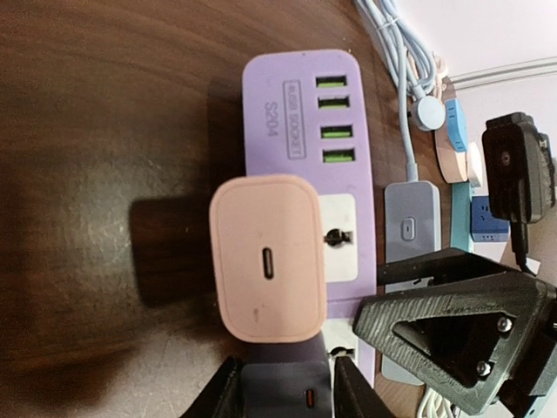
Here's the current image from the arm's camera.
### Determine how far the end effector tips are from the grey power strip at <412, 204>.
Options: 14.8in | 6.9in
6.9in

